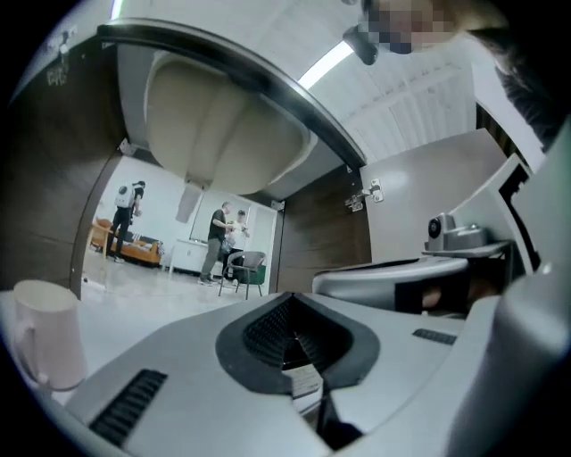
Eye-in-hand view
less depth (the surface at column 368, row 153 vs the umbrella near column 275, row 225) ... Can't see any umbrella.
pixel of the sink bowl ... column 223, row 134
